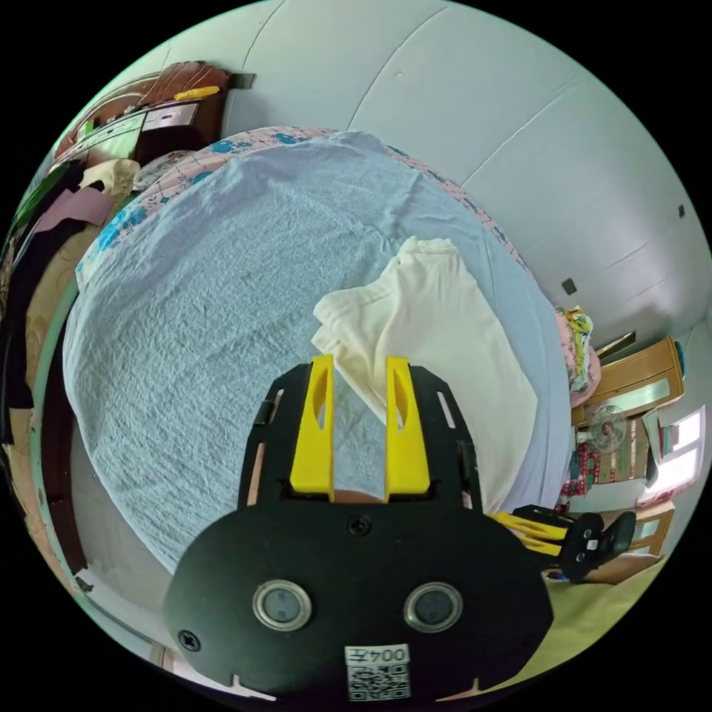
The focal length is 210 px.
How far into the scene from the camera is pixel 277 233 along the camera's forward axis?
25.8 centimetres

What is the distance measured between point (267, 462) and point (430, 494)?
0.190 ft

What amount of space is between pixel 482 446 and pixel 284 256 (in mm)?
400

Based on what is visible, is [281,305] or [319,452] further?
[281,305]

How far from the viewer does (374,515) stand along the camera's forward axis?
0.159 feet

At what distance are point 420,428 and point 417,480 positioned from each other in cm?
2.2

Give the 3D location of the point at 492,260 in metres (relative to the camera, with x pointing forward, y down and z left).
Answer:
(0.589, -0.357, -0.465)

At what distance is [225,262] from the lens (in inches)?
8.43

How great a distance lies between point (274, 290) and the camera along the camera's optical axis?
0.234 meters

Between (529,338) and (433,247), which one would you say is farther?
(529,338)

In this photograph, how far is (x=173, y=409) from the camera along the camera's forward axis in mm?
153

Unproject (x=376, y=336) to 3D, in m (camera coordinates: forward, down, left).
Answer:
(0.240, -0.031, -0.021)

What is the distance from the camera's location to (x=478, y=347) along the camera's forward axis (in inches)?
13.17

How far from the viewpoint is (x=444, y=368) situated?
274mm

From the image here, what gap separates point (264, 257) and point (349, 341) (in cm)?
16.3

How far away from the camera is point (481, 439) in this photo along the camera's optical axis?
0.908 feet

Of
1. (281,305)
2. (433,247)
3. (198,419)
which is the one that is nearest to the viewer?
(198,419)

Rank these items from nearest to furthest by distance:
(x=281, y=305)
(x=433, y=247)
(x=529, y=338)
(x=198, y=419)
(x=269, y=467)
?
1. (x=269, y=467)
2. (x=198, y=419)
3. (x=281, y=305)
4. (x=433, y=247)
5. (x=529, y=338)

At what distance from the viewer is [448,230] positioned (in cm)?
50.6

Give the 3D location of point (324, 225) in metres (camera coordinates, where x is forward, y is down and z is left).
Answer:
(0.299, -0.226, 0.056)

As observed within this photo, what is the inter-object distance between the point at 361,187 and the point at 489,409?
1.757 ft

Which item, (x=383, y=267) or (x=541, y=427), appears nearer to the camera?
(x=383, y=267)

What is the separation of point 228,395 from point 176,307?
122 millimetres
